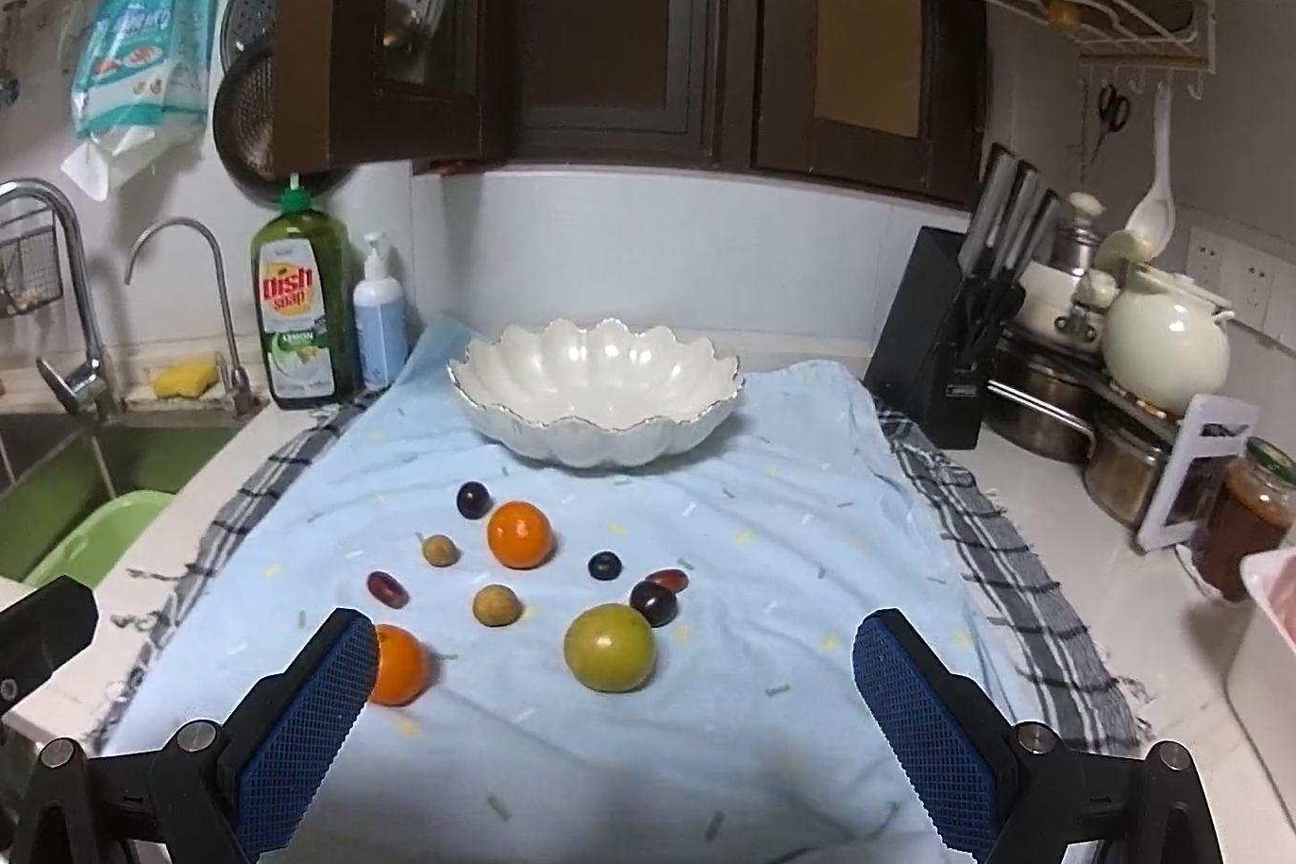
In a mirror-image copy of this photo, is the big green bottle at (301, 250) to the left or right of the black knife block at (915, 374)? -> right
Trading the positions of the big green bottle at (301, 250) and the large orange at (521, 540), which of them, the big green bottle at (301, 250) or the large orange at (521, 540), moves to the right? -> the big green bottle
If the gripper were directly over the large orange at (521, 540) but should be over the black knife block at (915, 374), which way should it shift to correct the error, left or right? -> right
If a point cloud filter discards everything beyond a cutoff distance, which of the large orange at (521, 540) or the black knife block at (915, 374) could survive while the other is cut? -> the large orange
